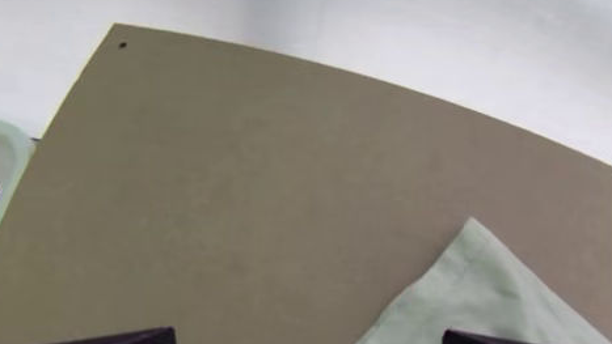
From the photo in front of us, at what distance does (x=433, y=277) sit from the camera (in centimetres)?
29.8

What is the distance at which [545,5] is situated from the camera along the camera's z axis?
0.335 m

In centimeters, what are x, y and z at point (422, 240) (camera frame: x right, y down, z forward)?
(8.4, 4.8, 31.7)

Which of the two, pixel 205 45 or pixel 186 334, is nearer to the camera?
pixel 186 334

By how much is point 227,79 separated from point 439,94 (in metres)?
0.221

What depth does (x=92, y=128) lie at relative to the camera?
0.331 meters

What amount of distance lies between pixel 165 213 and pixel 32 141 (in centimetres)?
14.8

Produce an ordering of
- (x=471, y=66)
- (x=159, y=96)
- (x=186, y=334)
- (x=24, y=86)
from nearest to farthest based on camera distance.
1. (x=186, y=334)
2. (x=159, y=96)
3. (x=471, y=66)
4. (x=24, y=86)

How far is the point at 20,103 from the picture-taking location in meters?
0.637

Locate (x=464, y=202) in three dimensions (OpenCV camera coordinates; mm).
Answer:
(123, 22, 337)

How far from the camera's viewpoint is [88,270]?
276mm

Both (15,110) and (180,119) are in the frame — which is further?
(15,110)

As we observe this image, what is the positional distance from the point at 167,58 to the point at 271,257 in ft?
0.660

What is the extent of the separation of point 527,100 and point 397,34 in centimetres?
15.4

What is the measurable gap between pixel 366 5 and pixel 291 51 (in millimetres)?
97

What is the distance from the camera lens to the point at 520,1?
340 mm

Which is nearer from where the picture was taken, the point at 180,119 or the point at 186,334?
the point at 186,334

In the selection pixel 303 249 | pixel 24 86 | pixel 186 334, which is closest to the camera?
pixel 186 334

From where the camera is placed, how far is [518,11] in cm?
34.8

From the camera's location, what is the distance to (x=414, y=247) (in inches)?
12.31

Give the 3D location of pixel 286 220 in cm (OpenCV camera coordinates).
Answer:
(-1.4, 3.3, 31.1)

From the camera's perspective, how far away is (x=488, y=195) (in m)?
0.343

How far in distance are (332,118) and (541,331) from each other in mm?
231
